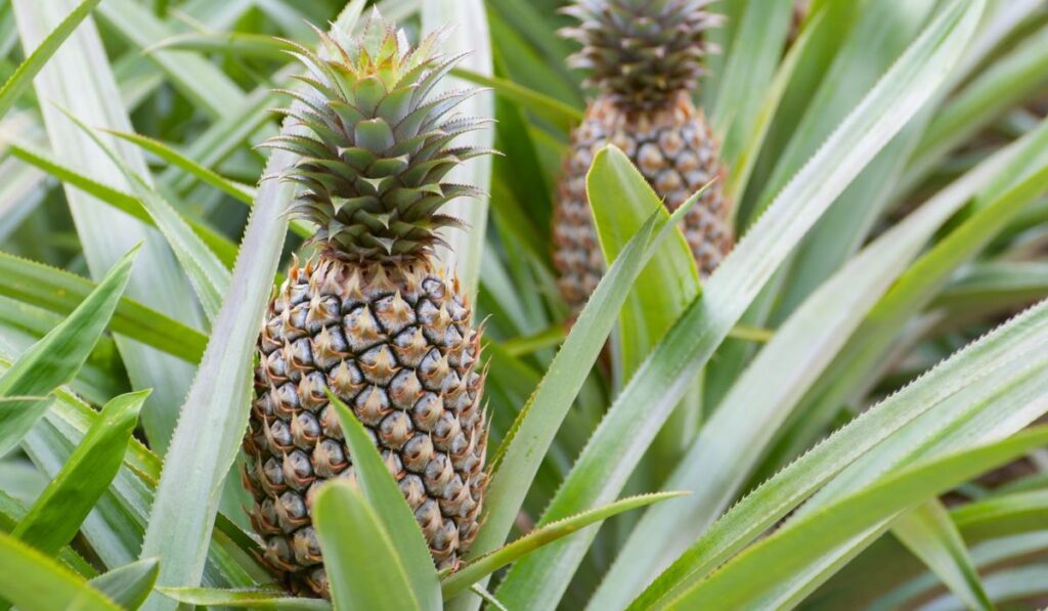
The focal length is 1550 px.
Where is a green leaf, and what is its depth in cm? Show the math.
Location: (563, 383)
Edge pixels: (472, 550), (695, 198)
Size in the image = √((695 - 472)² + (550 - 198)²) = 417 px
Physical size ≈ 22.7 cm
Depth = focal length × physical size / size in the image = 1550 × 22.7 / 417 = 84.4 cm
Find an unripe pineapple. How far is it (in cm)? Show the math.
Location: (368, 307)
Edge pixels: (328, 593), (382, 23)
Size in the image = √((382 - 328)² + (593 - 23)²) = 573 px
Physical size ≈ 29.9 cm
Depth = focal length × physical size / size in the image = 1550 × 29.9 / 573 = 80.9 cm
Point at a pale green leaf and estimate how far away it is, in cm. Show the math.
Location: (541, 538)
Edge pixels: (441, 584), (685, 492)
Size in the image = √((685 - 441)² + (584 - 492)²) = 261 px
Physical size ≈ 13.0 cm
Depth = focal length × physical size / size in the image = 1550 × 13.0 / 261 = 77.2 cm
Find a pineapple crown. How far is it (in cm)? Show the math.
Location: (377, 142)
Edge pixels: (373, 12), (381, 260)
Size in the image = √((381 - 373)² + (260 - 12)²) = 248 px
Physical size ≈ 12.9 cm
Depth = focal length × physical size / size in the image = 1550 × 12.9 / 248 = 80.6 cm
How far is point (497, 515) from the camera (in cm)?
86.6
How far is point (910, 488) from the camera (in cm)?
66.3
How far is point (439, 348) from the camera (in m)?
0.813
